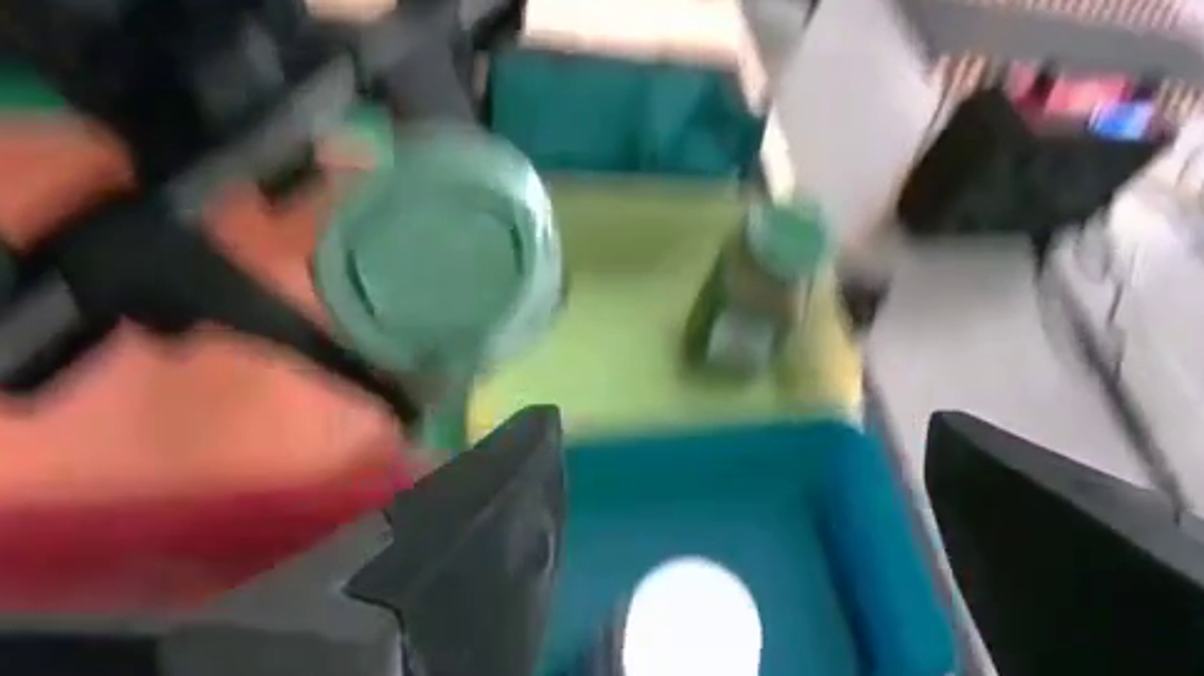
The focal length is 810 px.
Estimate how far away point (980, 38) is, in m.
2.557
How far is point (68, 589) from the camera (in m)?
0.299
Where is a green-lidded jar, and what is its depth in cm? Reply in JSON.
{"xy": [749, 313], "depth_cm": 37.7}
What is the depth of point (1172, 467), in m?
1.760
